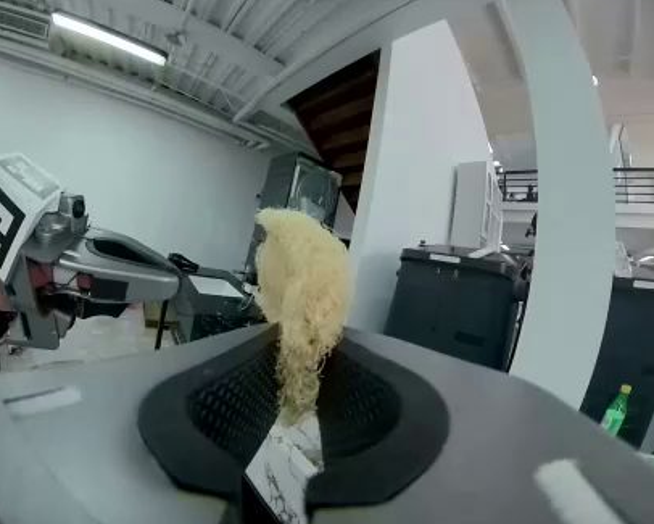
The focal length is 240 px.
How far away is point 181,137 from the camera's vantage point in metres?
2.687

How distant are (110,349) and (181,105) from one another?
2839mm

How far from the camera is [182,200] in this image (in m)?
2.910

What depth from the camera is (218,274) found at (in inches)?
68.05

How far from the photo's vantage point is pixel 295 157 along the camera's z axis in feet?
6.246

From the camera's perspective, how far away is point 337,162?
272.3cm

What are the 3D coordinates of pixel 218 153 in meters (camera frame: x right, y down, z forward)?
(-1.584, -1.531, 3.075)

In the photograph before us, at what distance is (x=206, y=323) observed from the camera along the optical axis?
98.5 centimetres

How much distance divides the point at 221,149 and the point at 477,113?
3585 mm

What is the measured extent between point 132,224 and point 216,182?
51.04 inches

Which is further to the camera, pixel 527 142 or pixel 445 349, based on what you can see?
pixel 527 142

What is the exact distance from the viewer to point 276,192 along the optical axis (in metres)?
2.043

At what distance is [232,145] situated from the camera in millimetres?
3183

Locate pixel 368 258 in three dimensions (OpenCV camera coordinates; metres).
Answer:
(0.219, -0.014, 1.304)

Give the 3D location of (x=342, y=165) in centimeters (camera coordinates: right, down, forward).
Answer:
(19.0, -110.9, 266.0)

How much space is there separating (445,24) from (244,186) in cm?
344.6

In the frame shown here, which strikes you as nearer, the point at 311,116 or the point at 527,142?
the point at 311,116

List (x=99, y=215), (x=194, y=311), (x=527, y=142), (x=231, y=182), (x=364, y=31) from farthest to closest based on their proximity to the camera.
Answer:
(x=527, y=142), (x=231, y=182), (x=99, y=215), (x=364, y=31), (x=194, y=311)

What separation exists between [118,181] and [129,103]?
105.9 centimetres

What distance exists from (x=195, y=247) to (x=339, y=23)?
315.0cm

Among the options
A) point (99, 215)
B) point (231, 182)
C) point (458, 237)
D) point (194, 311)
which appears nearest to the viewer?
point (194, 311)

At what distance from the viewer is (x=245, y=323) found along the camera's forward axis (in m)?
1.112

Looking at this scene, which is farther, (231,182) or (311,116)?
(231,182)
